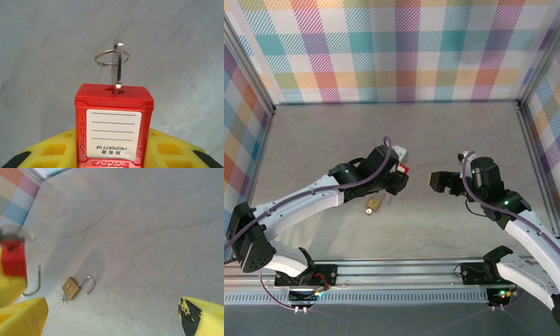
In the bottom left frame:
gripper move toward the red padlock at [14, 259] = 9.8 cm left, then 0.7 cm up, then 5.0 cm forward
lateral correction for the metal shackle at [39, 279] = left
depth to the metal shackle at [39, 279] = 46.1 cm
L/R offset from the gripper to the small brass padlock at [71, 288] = 10.1 cm left
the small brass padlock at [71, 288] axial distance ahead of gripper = 20.6 cm
